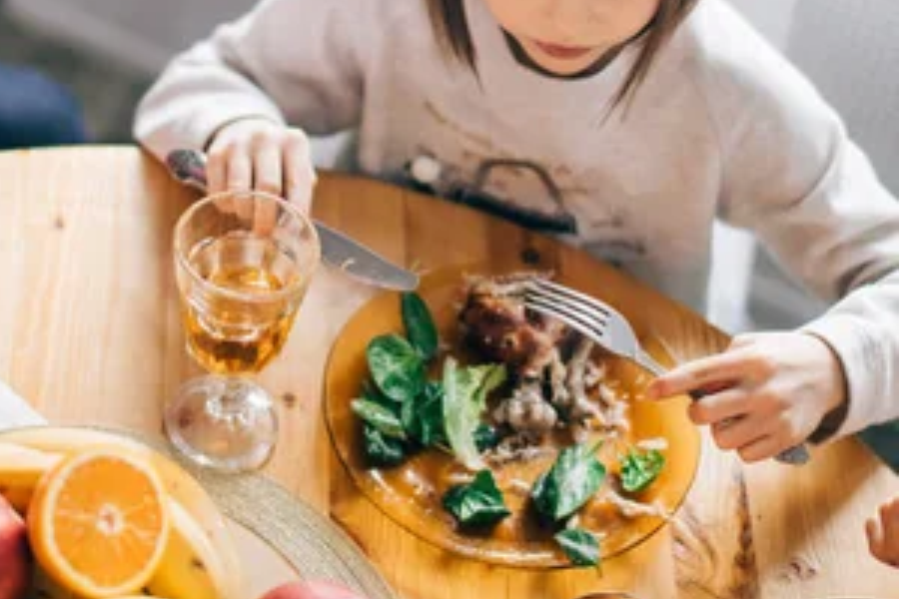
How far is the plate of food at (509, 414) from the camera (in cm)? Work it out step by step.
Opposite edges: (335, 336), (657, 532)
Real span parallel to the image plane: about 26.0 cm
Span in pixels = sqrt((657 - 335)^2 + (532 - 336)^2) = 377 px
Focal length: about 1700 px
Depth = focal length * real span / span in pixels = 1700 * 26.0 / 377 = 117.2 cm
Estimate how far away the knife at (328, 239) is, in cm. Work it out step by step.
Opposite edges: (167, 156), (412, 292)
Real span parallel to the image plane: about 20.3 cm
Span in pixels = sqrt((412 - 167)^2 + (292 - 156)^2) = 280 px
Depth = focal length * real span / span in pixels = 1700 * 20.3 / 280 = 123.2 cm
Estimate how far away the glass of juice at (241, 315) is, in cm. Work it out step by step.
Opposite edges: (249, 192), (235, 473)
Real span parallel to the image plane: about 19.0 cm
Span in pixels = sqrt((249 - 235)^2 + (473 - 192)^2) = 281 px
Depth = focal length * real span / span in pixels = 1700 * 19.0 / 281 = 114.9 cm
